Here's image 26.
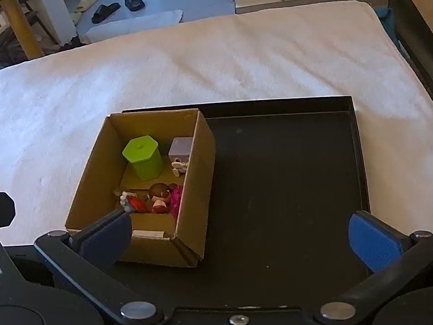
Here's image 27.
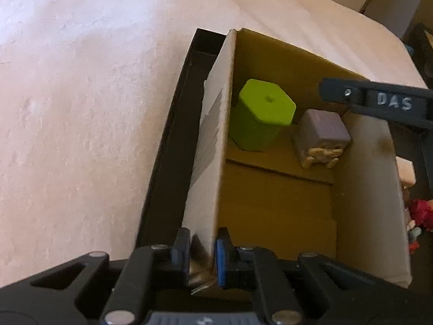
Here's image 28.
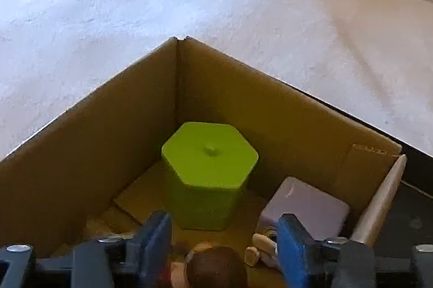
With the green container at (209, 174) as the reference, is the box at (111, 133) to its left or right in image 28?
Left.

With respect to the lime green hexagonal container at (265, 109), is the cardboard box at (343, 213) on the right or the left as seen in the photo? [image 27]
Right.

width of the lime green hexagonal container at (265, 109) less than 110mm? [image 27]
Yep.

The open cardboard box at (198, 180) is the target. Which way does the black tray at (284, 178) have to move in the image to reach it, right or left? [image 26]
Left.

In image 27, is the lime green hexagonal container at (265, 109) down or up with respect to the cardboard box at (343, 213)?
Up.

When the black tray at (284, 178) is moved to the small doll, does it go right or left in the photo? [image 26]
Left.

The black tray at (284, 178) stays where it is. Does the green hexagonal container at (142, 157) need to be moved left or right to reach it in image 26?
Right.

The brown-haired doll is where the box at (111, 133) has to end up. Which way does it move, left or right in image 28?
Right.

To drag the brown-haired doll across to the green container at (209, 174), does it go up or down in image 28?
Up.

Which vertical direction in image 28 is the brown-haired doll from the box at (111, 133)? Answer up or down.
Down.

